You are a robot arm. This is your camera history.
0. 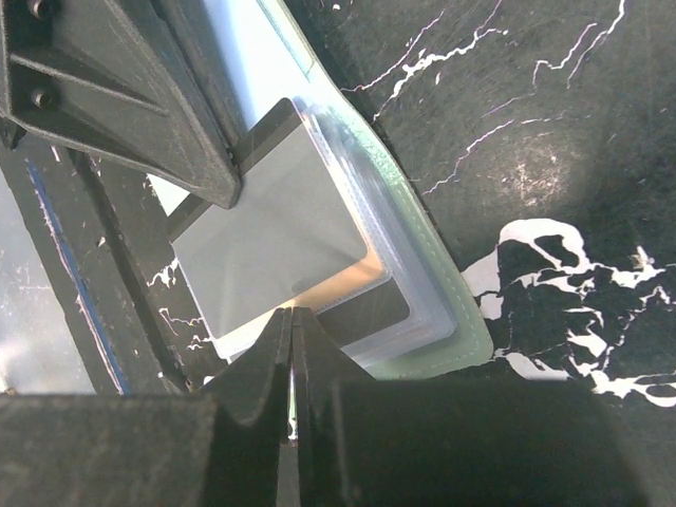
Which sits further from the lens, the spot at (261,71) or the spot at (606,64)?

spot at (261,71)

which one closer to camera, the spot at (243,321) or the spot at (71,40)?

spot at (71,40)

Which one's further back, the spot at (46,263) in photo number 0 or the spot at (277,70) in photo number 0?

spot at (46,263) in photo number 0

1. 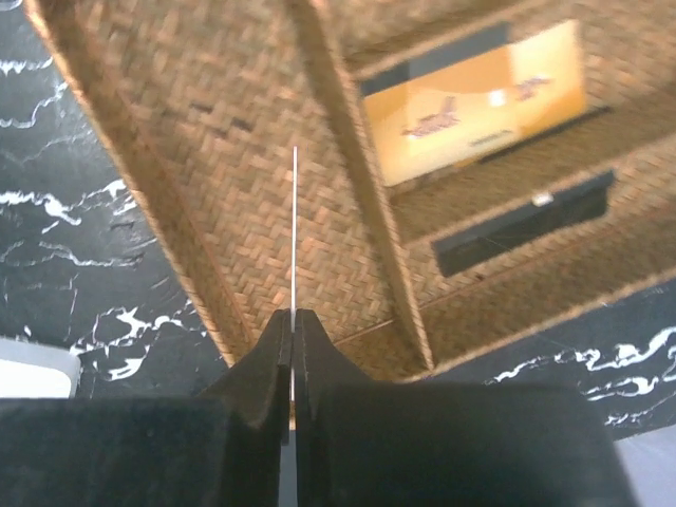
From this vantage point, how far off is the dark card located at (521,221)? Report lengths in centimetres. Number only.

30.2

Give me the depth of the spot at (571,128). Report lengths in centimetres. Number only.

28.5

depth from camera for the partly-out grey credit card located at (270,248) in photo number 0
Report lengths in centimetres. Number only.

15.5

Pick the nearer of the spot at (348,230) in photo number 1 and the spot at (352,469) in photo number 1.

spot at (352,469) in photo number 1

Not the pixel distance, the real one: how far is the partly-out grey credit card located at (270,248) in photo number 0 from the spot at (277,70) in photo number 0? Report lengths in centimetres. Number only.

5.8

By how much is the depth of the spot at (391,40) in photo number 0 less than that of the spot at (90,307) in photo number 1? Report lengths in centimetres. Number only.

14.0

